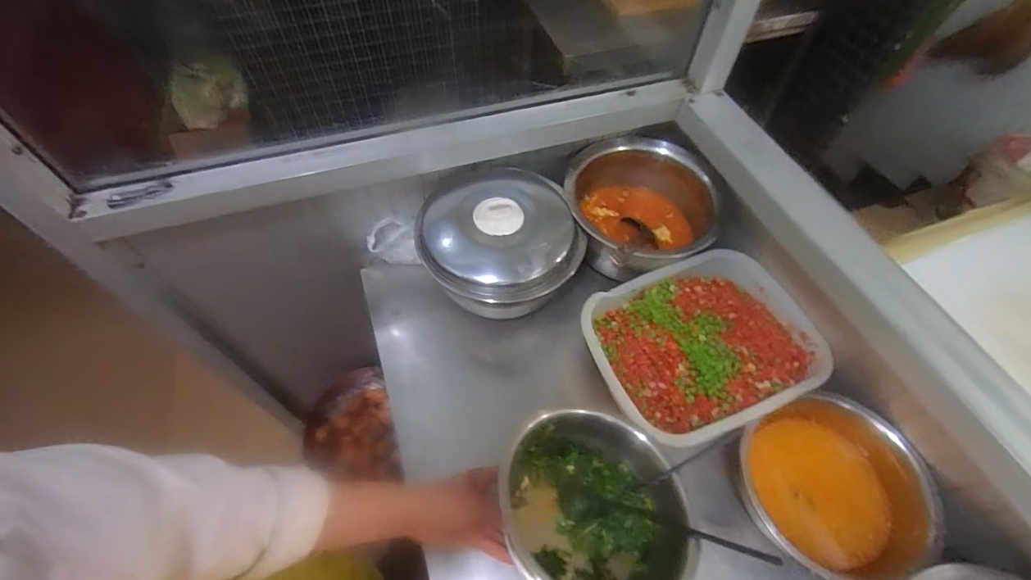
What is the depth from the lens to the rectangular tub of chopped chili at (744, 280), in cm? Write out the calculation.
Edge pixels: (609, 392), (798, 304)
Physical size across the view ~ 32.1 cm
Apparent size = sqrt((798 - 609)**2 + (392 - 304)**2) = 208 px
Focal length ~ 470 px
Distance = focal length * physical size / apparent size = 470 * 32.1 / 208 = 72.5 cm
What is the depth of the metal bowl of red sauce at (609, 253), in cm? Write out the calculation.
Edge pixels: (577, 221), (709, 177)
Physical size across the view ~ 24.4 cm
Apparent size = sqrt((709 - 577)**2 + (221 - 177)**2) = 139 px
Distance = focal length * physical size / apparent size = 470 * 24.4 / 139 = 82.5 cm
